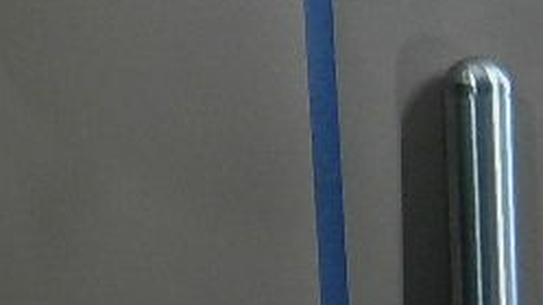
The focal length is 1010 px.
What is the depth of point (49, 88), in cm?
35.3
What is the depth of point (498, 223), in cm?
34.9
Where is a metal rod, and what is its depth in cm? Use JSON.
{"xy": [478, 90], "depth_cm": 35.0}
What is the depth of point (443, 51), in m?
0.36
